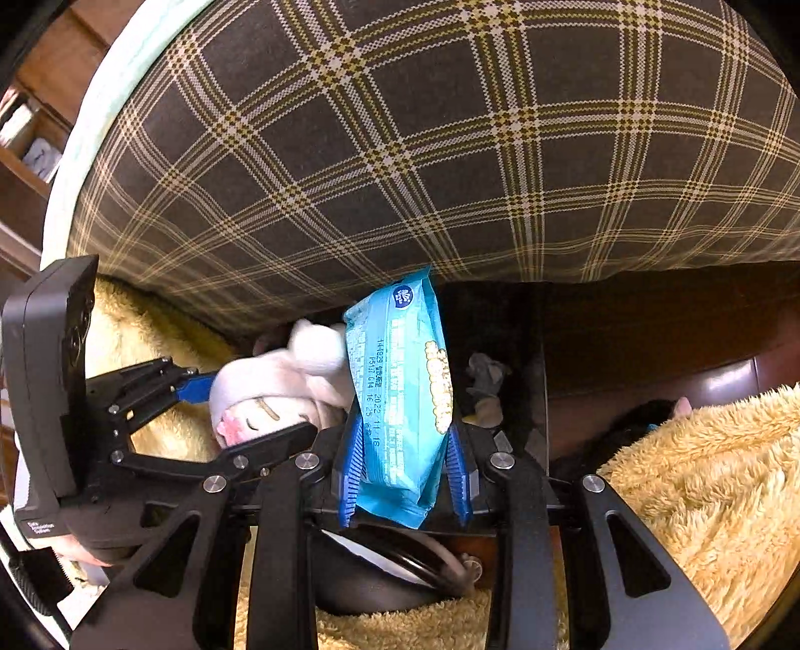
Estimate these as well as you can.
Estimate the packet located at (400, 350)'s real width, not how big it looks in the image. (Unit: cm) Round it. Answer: 3 cm
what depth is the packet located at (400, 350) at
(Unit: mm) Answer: 103 mm
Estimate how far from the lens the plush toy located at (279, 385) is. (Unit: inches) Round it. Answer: 6 in
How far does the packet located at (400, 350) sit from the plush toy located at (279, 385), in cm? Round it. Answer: 8 cm
